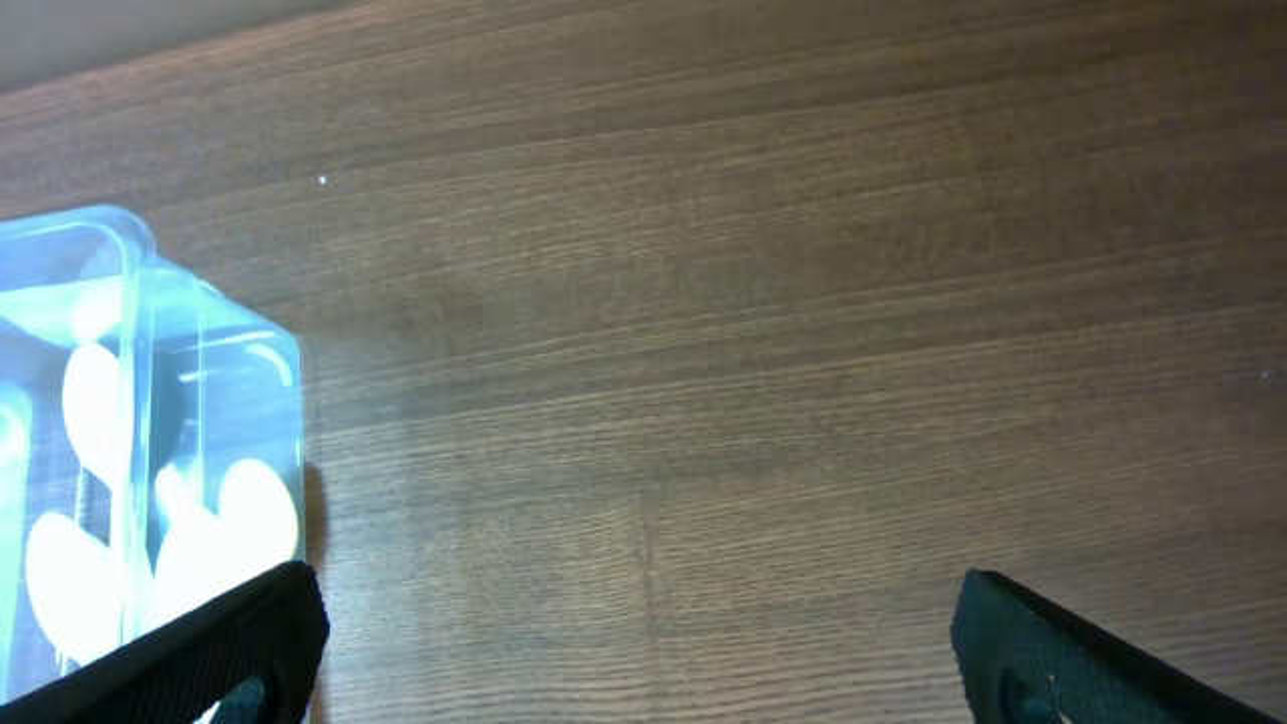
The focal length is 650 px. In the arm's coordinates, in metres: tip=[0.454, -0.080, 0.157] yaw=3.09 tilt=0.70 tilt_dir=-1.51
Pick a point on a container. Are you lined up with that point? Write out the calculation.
Container: at (149, 373)
Where the gripper would land, going straight down: (678, 560)
Error right in the picture ≈ -0.237 m
Error up in the picture ≈ 0.078 m
Picture right, in the arm's axes = (cos(yaw), sin(yaw)) = (cos(3.09), sin(3.09)) = (-0.999, 0.052)
Picture up, in the arm's axes = (-sin(yaw), cos(yaw)) = (-0.052, -0.999)
Move = error right × picture right + error up × picture up = -0.237 × (-0.999, 0.052) + 0.078 × (-0.052, -0.999) = (0.233, -0.090) m
Target = tip + move = (0.454, -0.080) + (0.233, -0.090) = (0.687, -0.170) m
Length of the move = √(0.233² + (-0.090)²) = 0.250 m
Lined up (within 0.02 m)? 0.250 ≥ 0.02, so no
